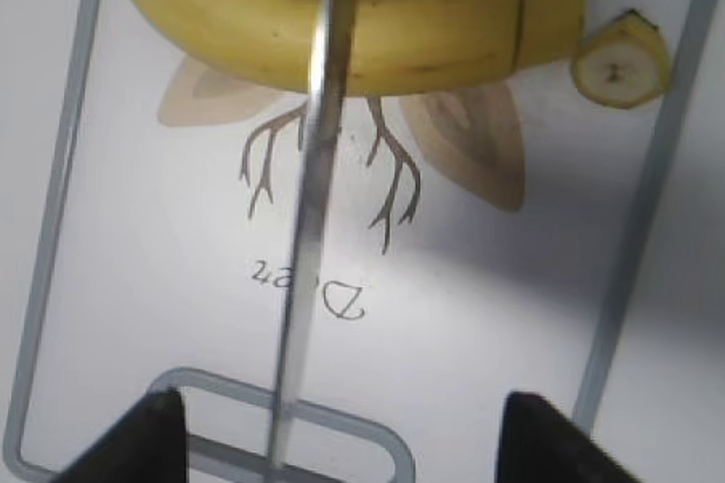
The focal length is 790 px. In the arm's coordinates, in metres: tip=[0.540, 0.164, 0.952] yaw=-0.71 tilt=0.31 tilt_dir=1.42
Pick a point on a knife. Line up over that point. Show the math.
Knife: pixel (332, 34)
Going straight down, the gripper lands at: (406, 281)
Gap right in the image ~ -0.023 m
Gap up in the image ~ 0.082 m
Image right, in the arm's axes = (cos(yaw), sin(yaw)) = (cos(-0.71), sin(-0.71)) = (0.758, -0.652)
Image up, in the arm's axes = (-sin(yaw), cos(yaw)) = (0.652, 0.758)
Move = gap right * image right + gap up * image up = -0.023 * (0.758, -0.652) + 0.082 * (0.652, 0.758) = (0.036, 0.077) m
New position = tip + move = (0.540, 0.164) + (0.036, 0.077) = (0.576, 0.241) m
Distance to move = sqrt(0.036**2 + 0.077**2) = 0.085 m
Lined up before moving (within 0.02 m)? 0.085 >= 0.02, so no
